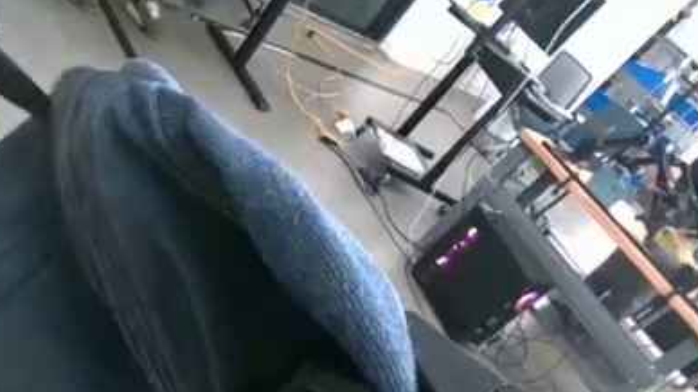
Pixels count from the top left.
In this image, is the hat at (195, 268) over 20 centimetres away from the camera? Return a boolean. False
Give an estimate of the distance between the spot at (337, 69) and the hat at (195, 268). 439 centimetres
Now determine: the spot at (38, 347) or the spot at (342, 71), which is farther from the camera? The spot at (342, 71)
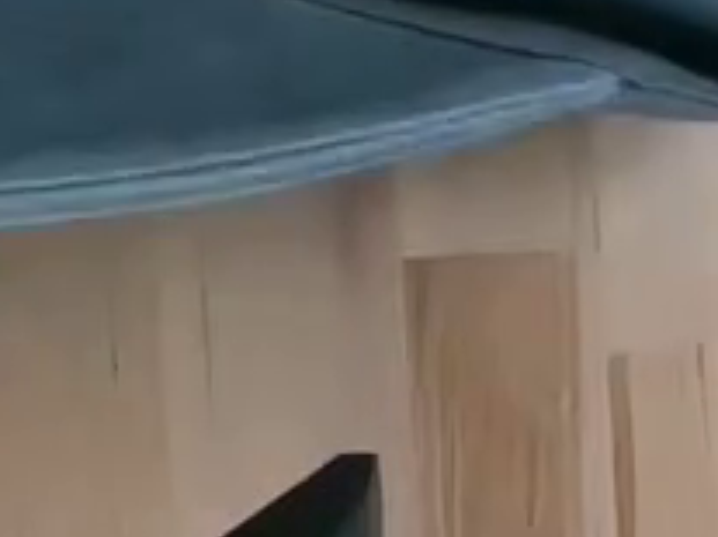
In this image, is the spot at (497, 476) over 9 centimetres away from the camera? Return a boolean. True
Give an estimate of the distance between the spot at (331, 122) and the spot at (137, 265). 5 centimetres
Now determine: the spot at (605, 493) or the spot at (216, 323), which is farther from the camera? The spot at (605, 493)
